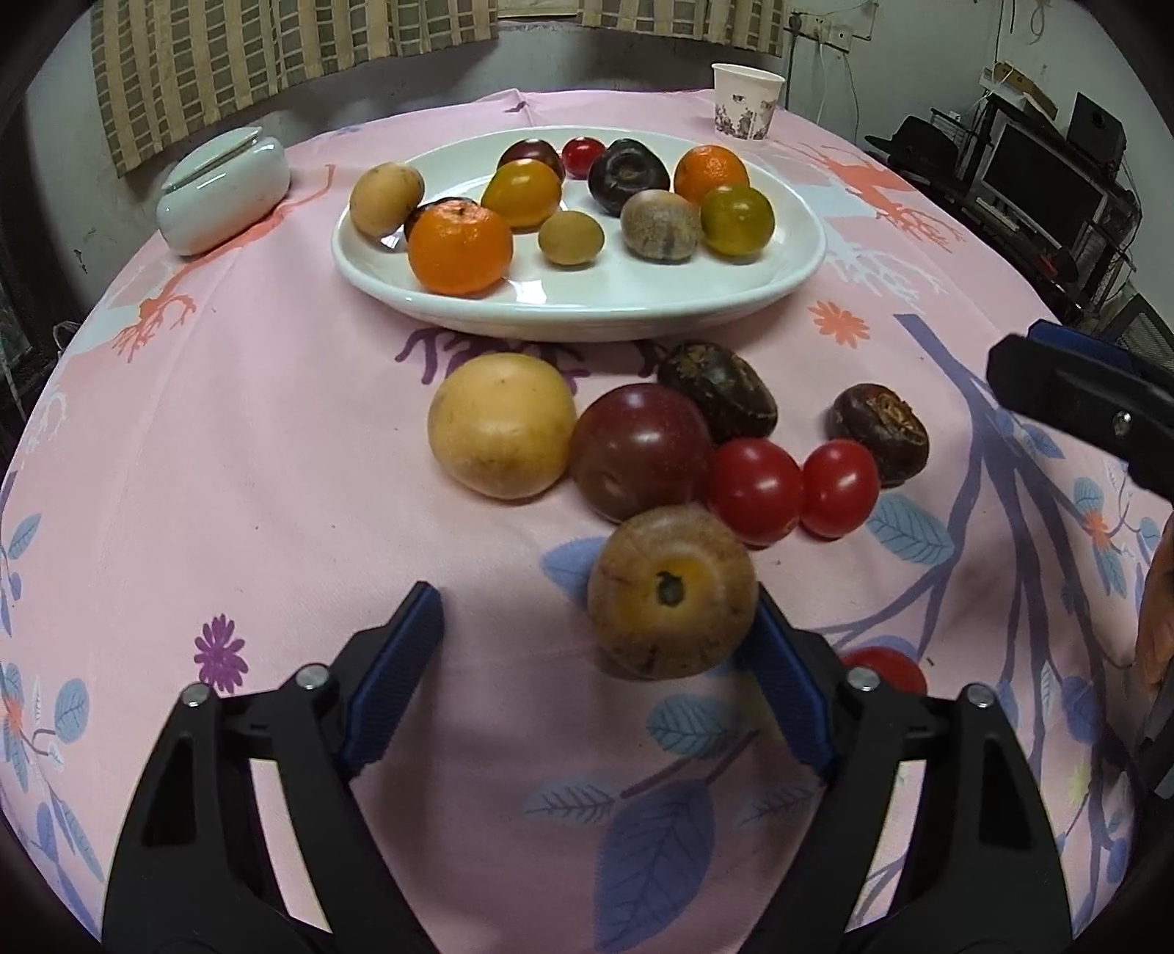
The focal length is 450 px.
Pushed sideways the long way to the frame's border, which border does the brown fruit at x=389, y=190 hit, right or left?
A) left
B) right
B)
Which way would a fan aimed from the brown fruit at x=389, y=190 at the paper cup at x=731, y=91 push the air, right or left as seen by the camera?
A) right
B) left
A)
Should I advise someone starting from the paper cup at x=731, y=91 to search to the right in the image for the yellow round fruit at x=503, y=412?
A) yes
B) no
B)
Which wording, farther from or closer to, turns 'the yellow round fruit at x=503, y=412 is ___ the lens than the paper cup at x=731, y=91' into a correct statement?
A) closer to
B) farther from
A)
